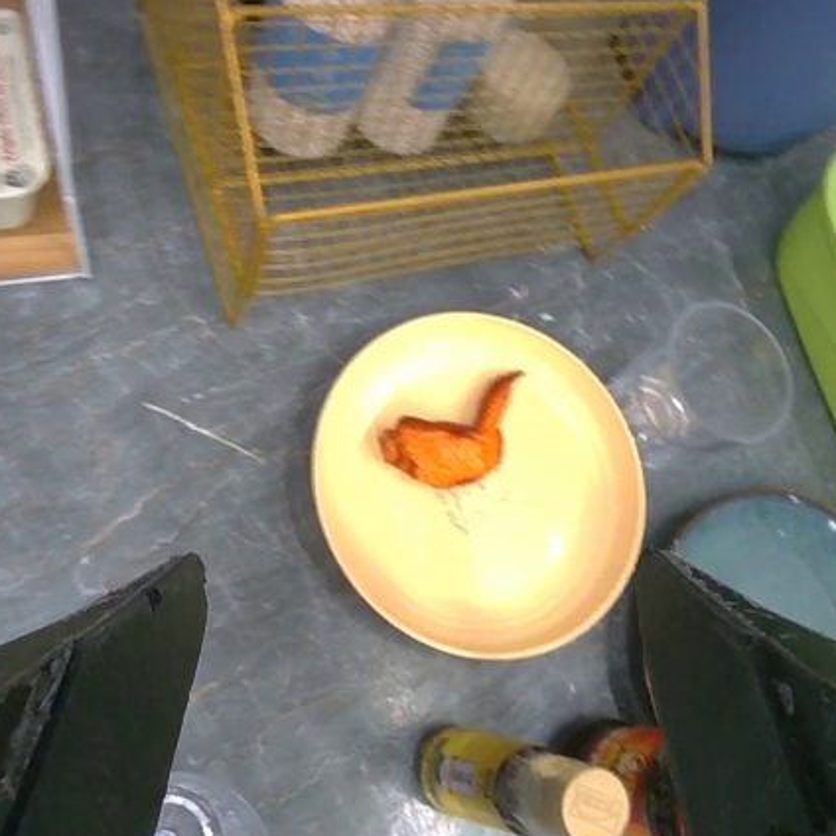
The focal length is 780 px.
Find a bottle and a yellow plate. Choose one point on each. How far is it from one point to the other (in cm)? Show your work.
Bottle: at (482, 775), depth ≈ 32.9 cm
Yellow plate: at (503, 566), depth ≈ 44.7 cm
Gap across the image ≈ 7.8 cm
Depth gap = 44.7 − 32.9 = 11.8 cm
Straight-line distance = √(gap across the image² + depth gap²) = √(7.8² + 11.8²) = 14.1 cm
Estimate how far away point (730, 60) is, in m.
0.501
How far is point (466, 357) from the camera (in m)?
0.466
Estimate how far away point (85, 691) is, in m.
0.096
